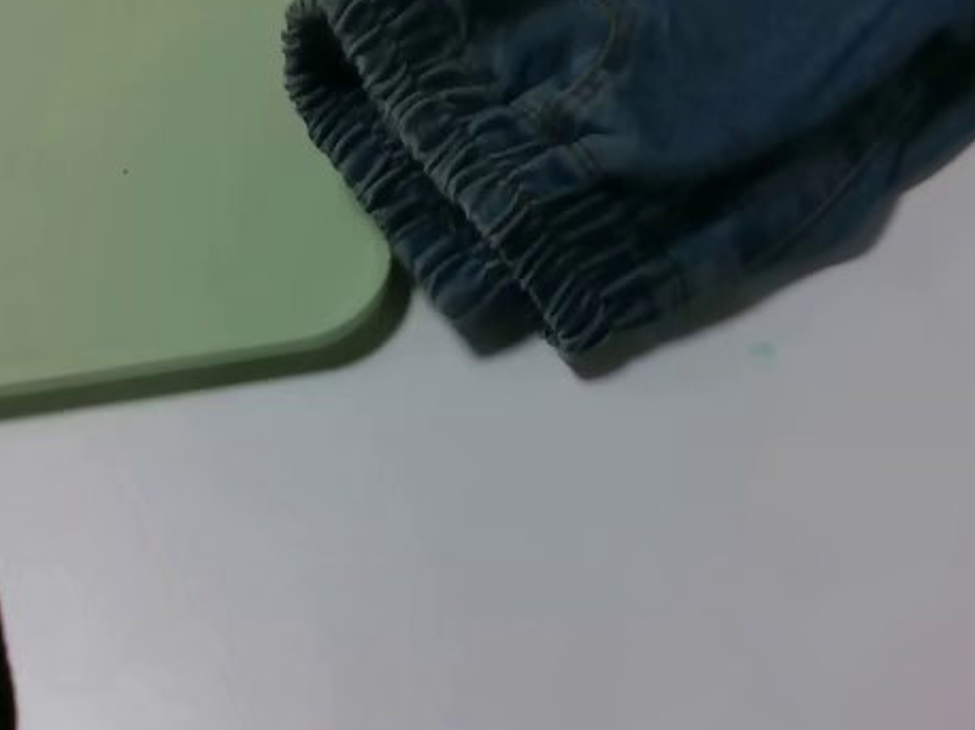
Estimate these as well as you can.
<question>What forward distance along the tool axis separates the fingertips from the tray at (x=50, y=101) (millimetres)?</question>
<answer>231 millimetres.</answer>
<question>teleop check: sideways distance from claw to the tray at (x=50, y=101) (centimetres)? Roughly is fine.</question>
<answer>Close to 11 centimetres left.</answer>
